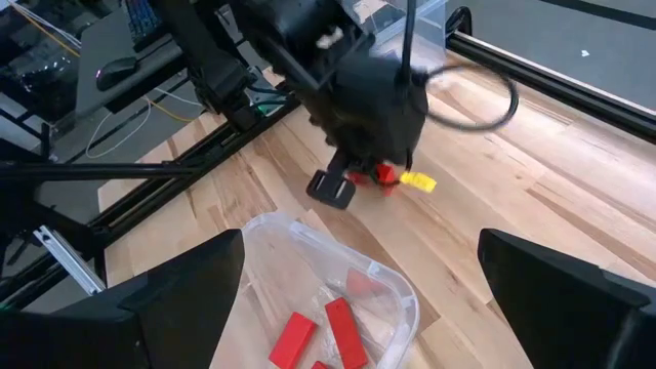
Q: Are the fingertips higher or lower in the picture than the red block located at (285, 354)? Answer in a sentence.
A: The fingertips are higher in the picture.
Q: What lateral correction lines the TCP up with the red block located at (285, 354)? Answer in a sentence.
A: To be in line with the red block located at (285, 354), the fingertips should slide 6.8 cm left.
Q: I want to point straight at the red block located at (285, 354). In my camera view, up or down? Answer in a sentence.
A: Aiming the end effector at the red block located at (285, 354) requires, in the camera image, a move down.
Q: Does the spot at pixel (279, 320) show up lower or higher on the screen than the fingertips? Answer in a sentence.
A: In the picture, the spot at pixel (279, 320) appears lower than the fingertips.
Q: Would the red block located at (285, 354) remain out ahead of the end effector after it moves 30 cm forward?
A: No.
